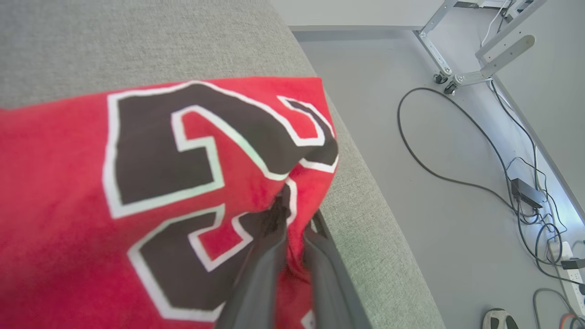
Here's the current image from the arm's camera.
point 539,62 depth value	51.4 centimeters
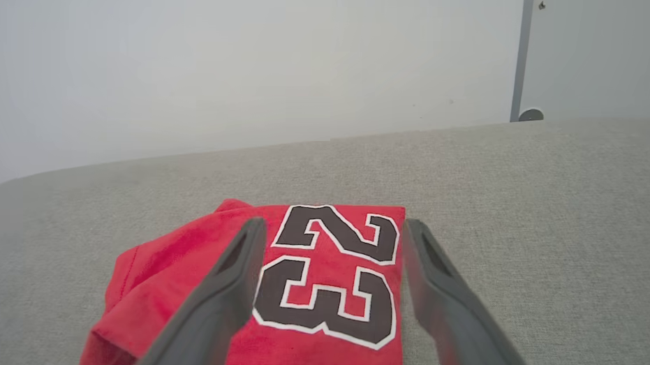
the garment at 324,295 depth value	20.3 centimeters
